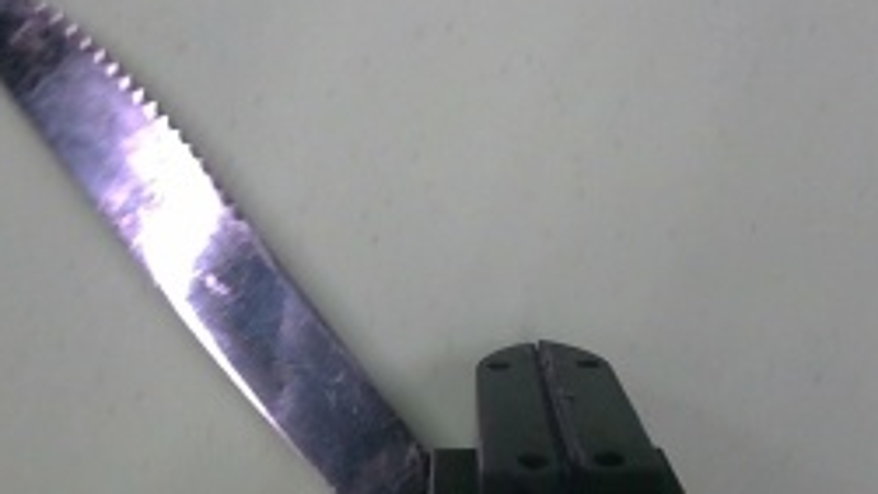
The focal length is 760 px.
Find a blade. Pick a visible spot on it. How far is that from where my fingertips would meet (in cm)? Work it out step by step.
Where the fingertips would meet: pixel (540, 404), depth ≈ 11.4 cm
Blade: pixel (138, 169), depth ≈ 11.5 cm
Forward = object depth - fingertip depth = 11.5 - 11.4 = 0.1 cm
Right of the fingertips ≈ -6.1 cm
Down from the fingertips ≈ -3.6 cm
Straight-line distance = √(forward² + right² + down²) = √(0.1² + (-6.1)² + (-3.6)²) = 7.1 cm
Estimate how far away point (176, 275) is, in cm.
11.5
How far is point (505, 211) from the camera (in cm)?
12.1
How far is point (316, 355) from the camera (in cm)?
11.7
